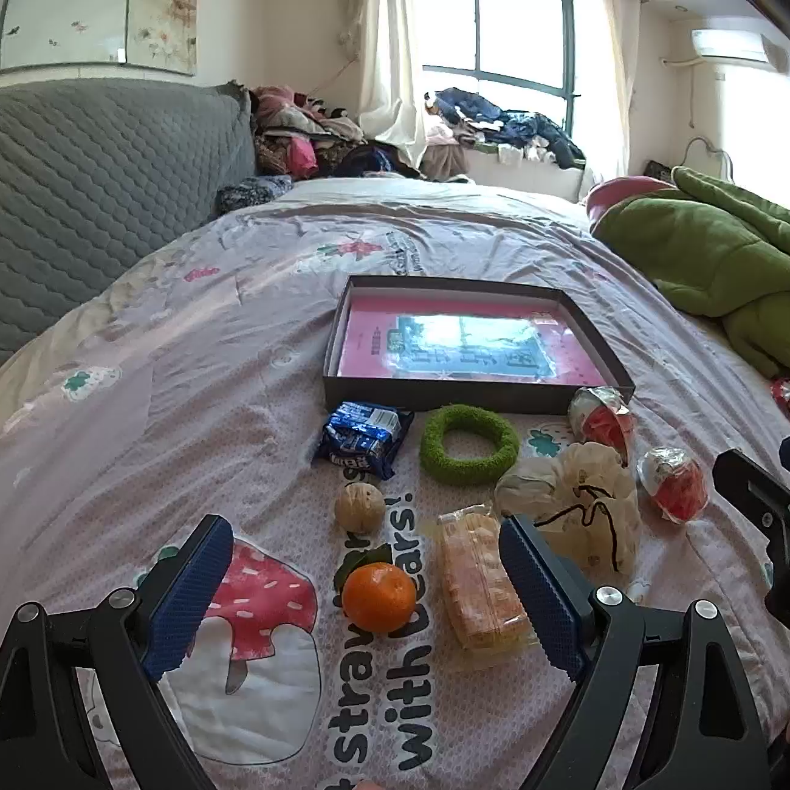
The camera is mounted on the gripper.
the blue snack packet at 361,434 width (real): 2.3 inches
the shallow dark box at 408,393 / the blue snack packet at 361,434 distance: 2.6 inches
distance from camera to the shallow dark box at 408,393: 12.4 inches
